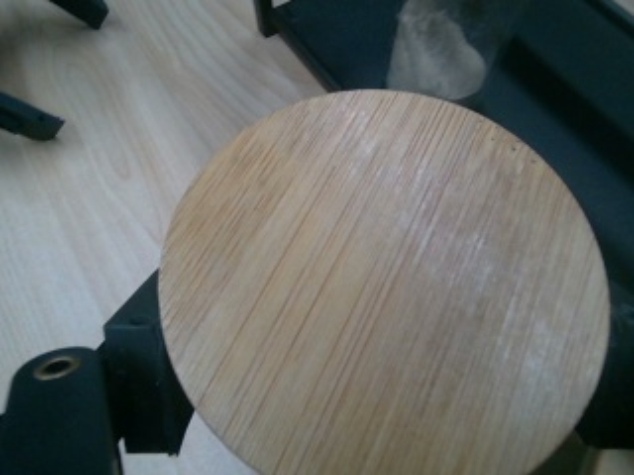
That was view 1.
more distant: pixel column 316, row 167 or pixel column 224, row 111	pixel column 224, row 111
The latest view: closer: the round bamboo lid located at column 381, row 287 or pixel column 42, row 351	round bamboo lid located at column 381, row 287
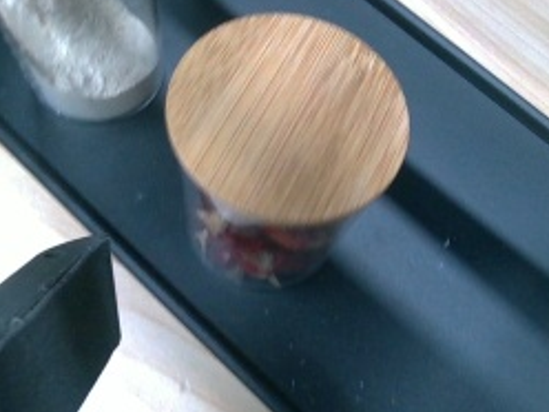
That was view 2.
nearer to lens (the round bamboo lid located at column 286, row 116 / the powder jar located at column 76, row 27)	round bamboo lid
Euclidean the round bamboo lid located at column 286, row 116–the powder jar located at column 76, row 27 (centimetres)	8.9
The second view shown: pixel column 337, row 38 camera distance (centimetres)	14.6
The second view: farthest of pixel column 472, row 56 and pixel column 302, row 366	pixel column 472, row 56
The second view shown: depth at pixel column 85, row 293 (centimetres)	8.0
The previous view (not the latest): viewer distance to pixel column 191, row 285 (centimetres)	6.2
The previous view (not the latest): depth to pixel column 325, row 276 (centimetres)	6.2
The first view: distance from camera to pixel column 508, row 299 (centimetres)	6.0
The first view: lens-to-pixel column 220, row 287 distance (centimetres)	6.2
